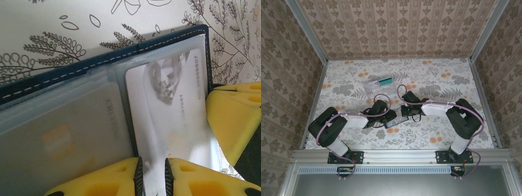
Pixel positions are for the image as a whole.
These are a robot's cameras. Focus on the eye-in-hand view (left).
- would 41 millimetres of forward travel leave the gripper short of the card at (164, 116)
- No
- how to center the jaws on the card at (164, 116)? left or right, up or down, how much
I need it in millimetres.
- You point straight at the card at (164, 116) after moving 5 millimetres right and 14 millimetres up.
